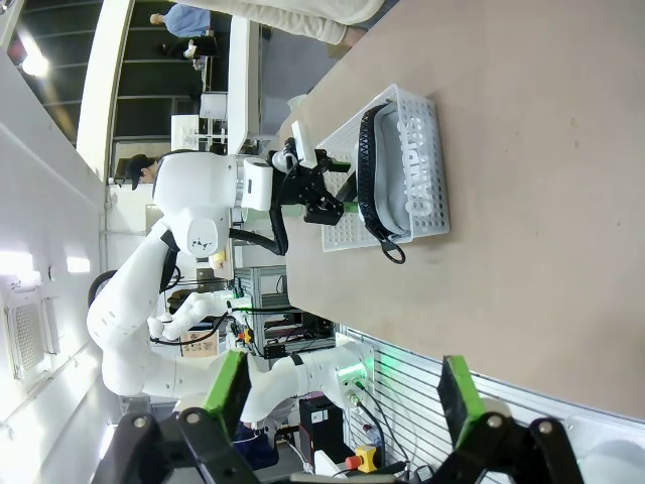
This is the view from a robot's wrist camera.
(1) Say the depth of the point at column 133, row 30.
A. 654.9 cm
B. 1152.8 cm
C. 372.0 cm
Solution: C.
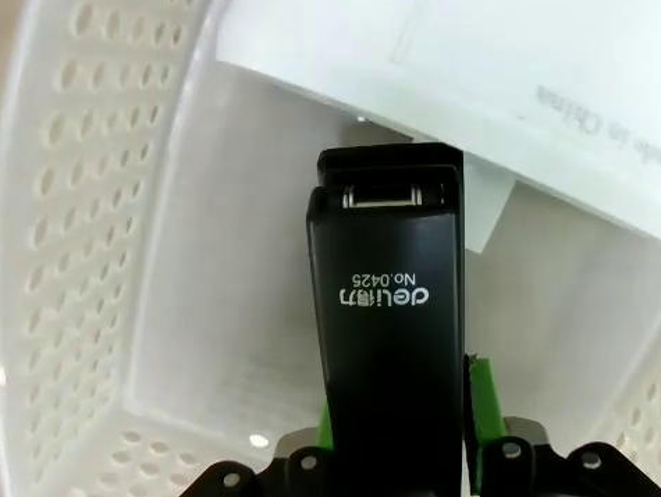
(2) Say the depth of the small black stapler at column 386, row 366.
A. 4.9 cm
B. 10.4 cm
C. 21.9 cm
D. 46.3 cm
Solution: B.
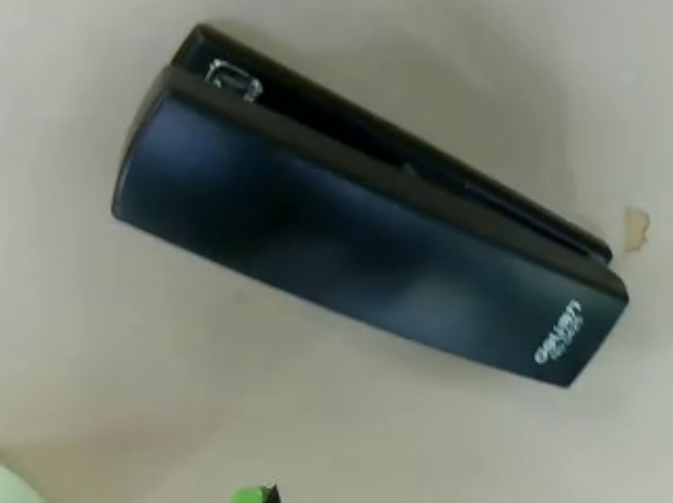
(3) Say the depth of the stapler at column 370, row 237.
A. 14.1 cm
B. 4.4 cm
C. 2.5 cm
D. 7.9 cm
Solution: A.
